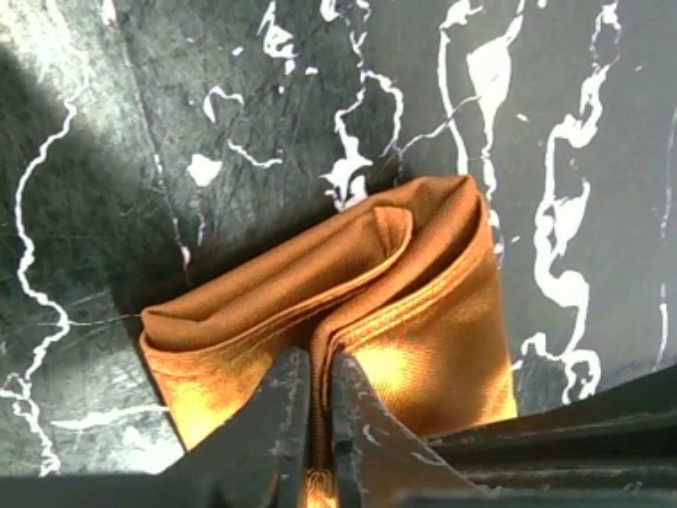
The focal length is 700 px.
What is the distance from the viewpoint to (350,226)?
0.523ft

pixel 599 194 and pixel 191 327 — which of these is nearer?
pixel 191 327

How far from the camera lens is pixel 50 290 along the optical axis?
134mm

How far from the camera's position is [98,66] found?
0.409 feet

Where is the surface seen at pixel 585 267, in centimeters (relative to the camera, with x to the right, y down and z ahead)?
(8.3, 0.5, 23.2)

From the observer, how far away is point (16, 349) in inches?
5.28

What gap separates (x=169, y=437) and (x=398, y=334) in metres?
0.059

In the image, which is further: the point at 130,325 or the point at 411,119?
the point at 411,119

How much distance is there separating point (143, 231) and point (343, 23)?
0.200 feet

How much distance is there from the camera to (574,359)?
25.0 cm

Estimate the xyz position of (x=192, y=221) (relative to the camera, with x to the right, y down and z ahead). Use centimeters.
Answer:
(-3.1, -0.7, 14.6)

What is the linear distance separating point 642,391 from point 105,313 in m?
0.115

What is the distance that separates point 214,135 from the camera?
0.142 m

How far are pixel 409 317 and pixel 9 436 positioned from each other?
0.089m

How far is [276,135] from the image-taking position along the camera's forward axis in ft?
0.491

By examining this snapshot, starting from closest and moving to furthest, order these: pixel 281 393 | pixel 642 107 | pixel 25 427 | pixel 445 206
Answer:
pixel 281 393 → pixel 25 427 → pixel 445 206 → pixel 642 107

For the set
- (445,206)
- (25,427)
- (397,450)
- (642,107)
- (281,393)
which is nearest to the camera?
(397,450)

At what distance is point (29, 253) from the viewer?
5.09 inches

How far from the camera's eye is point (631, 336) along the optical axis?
0.267 meters

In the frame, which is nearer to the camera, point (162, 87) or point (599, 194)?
point (162, 87)

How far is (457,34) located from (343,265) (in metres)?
0.063

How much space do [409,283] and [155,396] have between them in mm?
63

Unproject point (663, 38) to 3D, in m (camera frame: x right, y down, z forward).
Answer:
(0.099, -0.065, 0.212)
